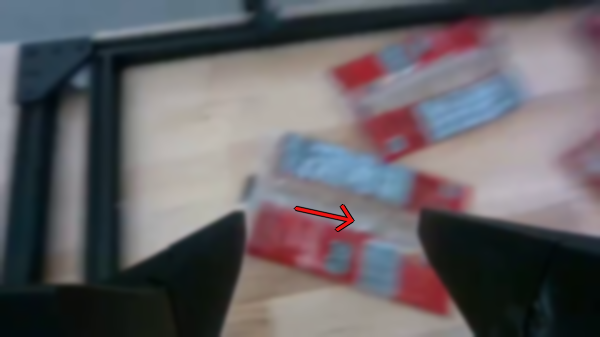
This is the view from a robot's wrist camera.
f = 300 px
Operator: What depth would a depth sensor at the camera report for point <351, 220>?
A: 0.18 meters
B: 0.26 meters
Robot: B
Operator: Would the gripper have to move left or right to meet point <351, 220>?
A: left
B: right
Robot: B
